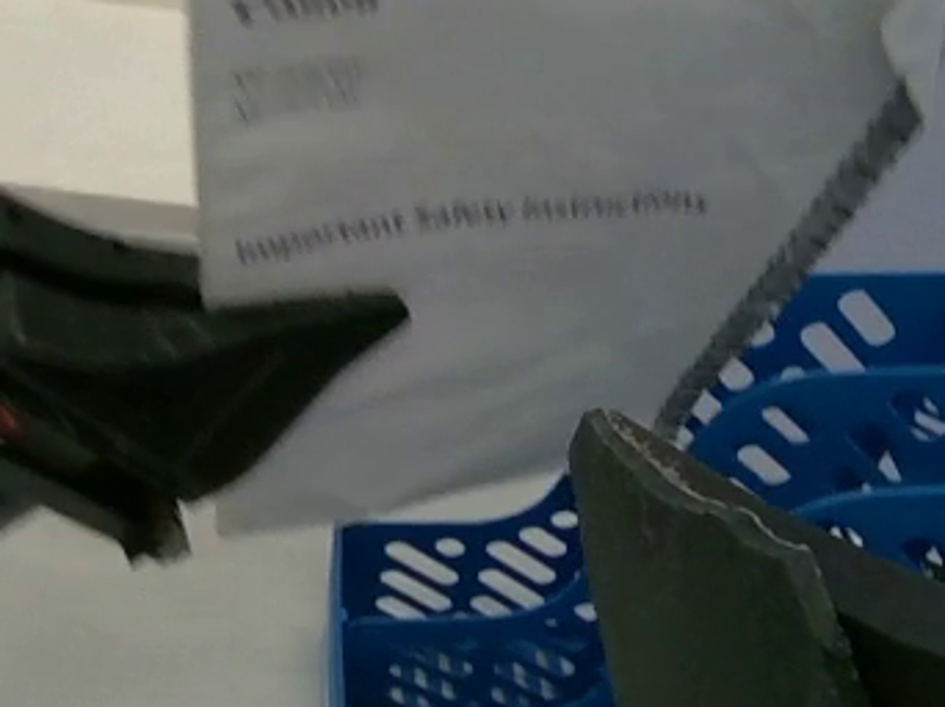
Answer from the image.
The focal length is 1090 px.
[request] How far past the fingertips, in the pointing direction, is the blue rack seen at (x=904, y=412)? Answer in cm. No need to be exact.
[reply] 15
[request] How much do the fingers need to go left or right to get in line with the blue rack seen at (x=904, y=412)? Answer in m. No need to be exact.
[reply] 0.23 right
